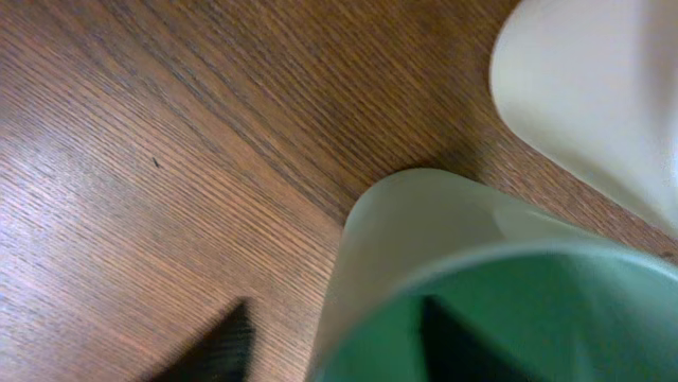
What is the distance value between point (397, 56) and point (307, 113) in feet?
0.121

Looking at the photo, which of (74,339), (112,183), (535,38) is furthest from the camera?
(74,339)

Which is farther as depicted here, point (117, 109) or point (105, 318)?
point (105, 318)

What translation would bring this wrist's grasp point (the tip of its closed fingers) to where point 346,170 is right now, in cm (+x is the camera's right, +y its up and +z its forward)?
(0.4, 4.2, 3.6)

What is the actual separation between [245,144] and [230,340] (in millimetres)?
77

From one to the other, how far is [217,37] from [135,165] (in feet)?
0.191

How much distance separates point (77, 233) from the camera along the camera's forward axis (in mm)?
141

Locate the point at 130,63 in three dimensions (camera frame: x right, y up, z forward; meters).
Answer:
(-0.074, 0.046, 0.121)

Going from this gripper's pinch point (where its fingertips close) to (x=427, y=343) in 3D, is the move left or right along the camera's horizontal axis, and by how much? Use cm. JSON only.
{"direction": "right", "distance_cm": 2.1}

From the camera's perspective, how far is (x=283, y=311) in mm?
151

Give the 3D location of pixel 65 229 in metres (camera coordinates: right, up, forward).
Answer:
(-0.114, -0.016, 0.141)

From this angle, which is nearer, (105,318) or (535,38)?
(535,38)

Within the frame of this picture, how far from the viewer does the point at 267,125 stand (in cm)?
12.7

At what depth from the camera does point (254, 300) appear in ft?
0.490

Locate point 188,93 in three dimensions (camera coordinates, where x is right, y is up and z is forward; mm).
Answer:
(-55, 35, 124)

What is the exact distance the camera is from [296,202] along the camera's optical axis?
13.5 cm

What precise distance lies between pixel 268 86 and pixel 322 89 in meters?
0.019

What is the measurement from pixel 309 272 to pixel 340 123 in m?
0.063

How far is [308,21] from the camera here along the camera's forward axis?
0.379ft

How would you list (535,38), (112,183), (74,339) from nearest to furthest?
(535,38)
(112,183)
(74,339)

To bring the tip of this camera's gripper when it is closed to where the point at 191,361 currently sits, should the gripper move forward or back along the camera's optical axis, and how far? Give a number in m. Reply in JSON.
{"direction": "back", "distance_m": 0.034}

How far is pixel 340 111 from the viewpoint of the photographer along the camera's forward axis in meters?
0.125

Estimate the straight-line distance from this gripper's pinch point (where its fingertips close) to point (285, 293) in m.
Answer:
0.058

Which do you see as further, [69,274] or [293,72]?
[69,274]

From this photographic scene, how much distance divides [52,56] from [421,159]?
13.7cm

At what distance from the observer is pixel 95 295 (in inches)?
5.92

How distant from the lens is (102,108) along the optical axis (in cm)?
12.6
